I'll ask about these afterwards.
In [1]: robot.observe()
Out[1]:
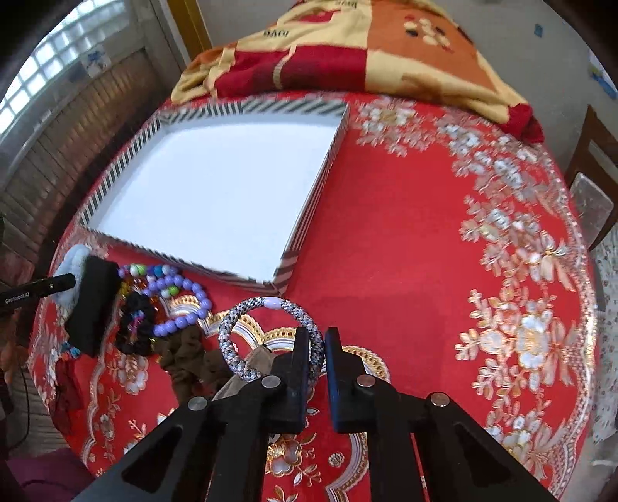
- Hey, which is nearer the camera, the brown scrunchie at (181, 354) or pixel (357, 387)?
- Pretty sure it's pixel (357, 387).
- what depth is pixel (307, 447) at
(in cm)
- Somewhere near 13.2 centimeters.
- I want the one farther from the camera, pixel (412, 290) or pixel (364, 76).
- Pixel (364, 76) sits farther back.
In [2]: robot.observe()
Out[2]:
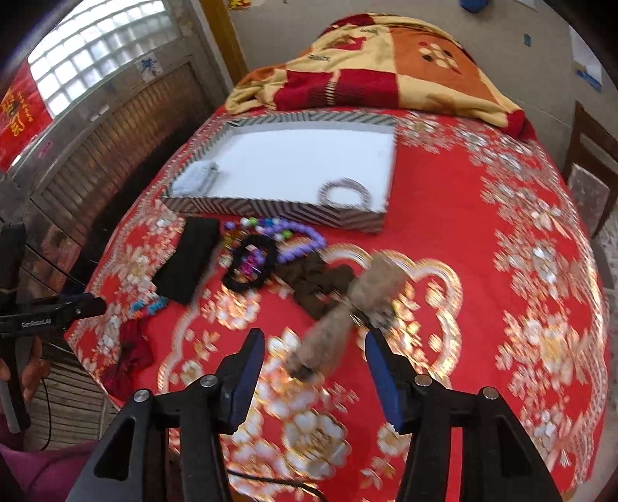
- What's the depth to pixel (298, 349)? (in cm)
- 17.7 centimeters from the camera.
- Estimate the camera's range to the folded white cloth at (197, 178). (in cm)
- About 31.2 centimeters from the camera.
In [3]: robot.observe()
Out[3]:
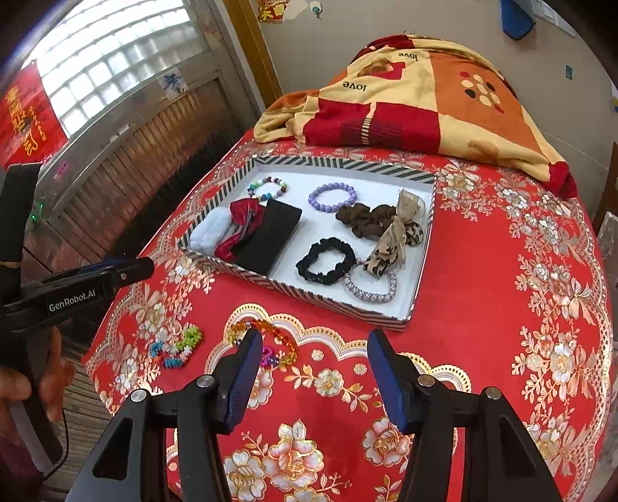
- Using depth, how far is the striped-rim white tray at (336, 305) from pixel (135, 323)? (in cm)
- Estimated: 33.1 centimeters.
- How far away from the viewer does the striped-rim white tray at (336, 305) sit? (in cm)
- 22.5 centimeters from the camera.
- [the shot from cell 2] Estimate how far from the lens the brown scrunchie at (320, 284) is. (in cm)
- Looks like 21.0 centimeters.
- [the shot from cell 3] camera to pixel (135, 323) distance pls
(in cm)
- Maybe 31.1 centimeters.
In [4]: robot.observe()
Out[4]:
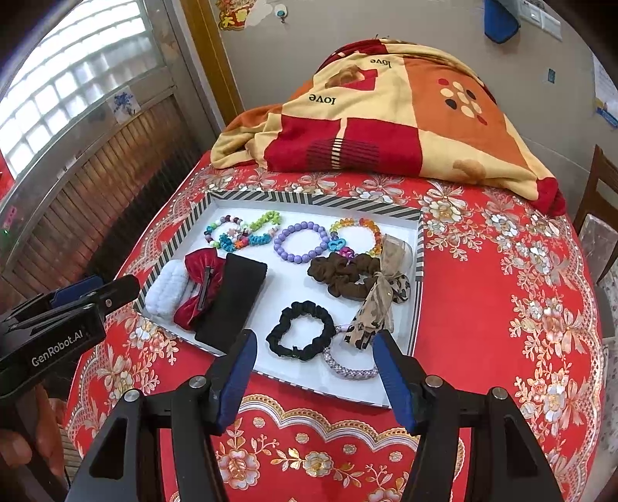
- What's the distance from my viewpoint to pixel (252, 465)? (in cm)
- Estimated at 17.2 centimeters.
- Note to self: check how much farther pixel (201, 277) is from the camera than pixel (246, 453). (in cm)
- Just about 9.0 centimeters.
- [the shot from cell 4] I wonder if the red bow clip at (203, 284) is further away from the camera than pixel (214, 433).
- yes
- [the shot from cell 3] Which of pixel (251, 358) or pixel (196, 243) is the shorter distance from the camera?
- That would be pixel (251, 358).
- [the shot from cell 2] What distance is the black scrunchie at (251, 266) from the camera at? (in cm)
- It's 24.5 centimeters away.
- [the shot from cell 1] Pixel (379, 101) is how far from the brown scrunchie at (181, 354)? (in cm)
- Looks like 39.5 centimeters.
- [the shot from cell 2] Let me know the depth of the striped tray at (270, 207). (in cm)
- Depth: 25.3 centimeters.
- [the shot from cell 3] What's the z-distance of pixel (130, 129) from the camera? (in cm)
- It's roughly 36.0 centimeters from the lens.
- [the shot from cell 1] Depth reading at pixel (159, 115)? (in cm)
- The depth is 37.8 centimeters.
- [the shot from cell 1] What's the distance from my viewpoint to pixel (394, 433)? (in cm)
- Maybe 5.0 centimeters.
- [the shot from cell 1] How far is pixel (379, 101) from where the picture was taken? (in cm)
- 27.8 centimeters.
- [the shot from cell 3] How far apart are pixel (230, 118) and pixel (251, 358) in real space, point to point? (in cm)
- My estimate is 79.4 centimeters.
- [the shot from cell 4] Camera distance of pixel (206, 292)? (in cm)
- Roughly 26.1 centimeters from the viewpoint.
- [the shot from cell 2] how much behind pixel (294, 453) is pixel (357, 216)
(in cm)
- Pixel (357, 216) sits 6.7 centimeters further back.
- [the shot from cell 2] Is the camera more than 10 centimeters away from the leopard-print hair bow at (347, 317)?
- yes
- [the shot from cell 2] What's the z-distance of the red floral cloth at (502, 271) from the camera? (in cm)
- Around 19.6 centimeters.
